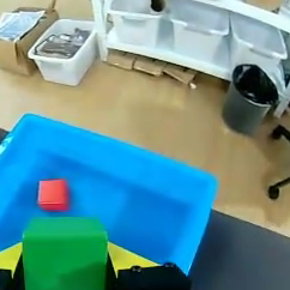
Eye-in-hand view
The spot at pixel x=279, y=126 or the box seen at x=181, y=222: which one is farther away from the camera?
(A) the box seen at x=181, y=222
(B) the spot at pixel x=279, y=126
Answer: (B) the spot at pixel x=279, y=126
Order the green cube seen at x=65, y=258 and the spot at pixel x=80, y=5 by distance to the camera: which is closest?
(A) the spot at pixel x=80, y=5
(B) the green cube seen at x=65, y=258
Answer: (B) the green cube seen at x=65, y=258
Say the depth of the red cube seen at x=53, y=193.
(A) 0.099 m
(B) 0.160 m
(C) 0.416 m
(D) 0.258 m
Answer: (D) 0.258 m
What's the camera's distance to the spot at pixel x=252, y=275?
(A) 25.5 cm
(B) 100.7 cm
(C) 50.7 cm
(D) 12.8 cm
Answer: (A) 25.5 cm
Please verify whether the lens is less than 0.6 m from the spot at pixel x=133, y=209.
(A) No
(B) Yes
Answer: (B) Yes
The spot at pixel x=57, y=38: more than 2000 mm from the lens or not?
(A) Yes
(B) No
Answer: (B) No
